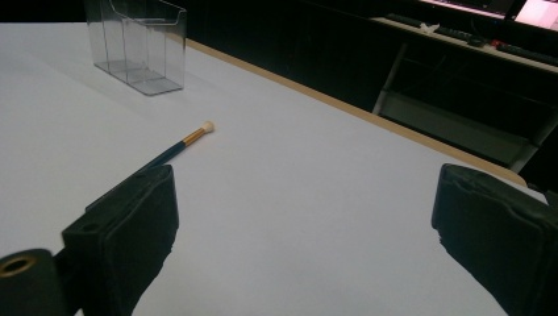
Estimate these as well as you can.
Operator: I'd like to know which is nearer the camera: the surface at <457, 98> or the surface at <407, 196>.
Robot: surface at <407, 196>
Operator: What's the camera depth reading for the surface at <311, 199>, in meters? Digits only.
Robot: 0.26
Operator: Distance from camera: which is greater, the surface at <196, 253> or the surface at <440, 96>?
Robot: surface at <440, 96>
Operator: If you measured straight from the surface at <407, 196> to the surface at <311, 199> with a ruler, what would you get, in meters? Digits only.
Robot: 0.11
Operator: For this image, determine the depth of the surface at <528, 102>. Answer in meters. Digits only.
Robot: 1.38
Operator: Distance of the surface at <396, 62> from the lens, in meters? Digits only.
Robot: 1.52
